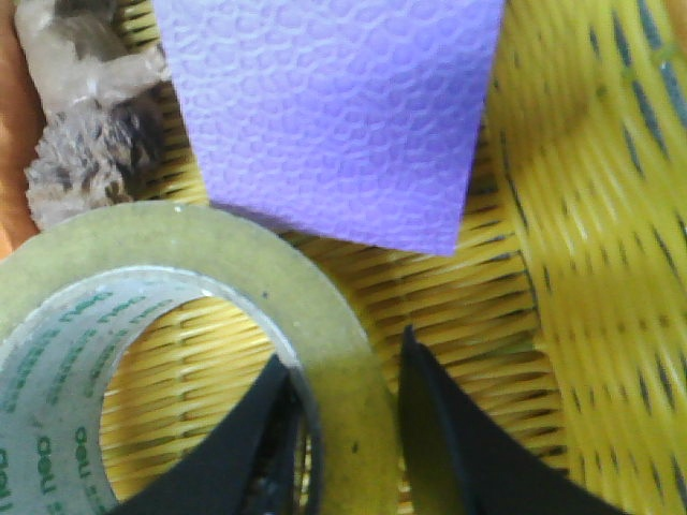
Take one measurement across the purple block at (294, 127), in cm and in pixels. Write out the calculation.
Real size ~ 5.7 cm
Opposite edges: (187, 127), (478, 127)
Apparent size = 478 - 187 = 291 px
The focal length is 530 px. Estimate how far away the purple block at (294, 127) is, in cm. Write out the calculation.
Depth = focal length * real size / apparent size = 530 * 5.7 / 291 = 10.4 cm
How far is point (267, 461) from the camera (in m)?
0.079
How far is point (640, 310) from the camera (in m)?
0.111
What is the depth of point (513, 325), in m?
0.148
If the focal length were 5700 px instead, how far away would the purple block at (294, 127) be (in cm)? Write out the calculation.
Depth = focal length * real size / apparent size = 5700 * 5.7 / 291 = 111.6 cm
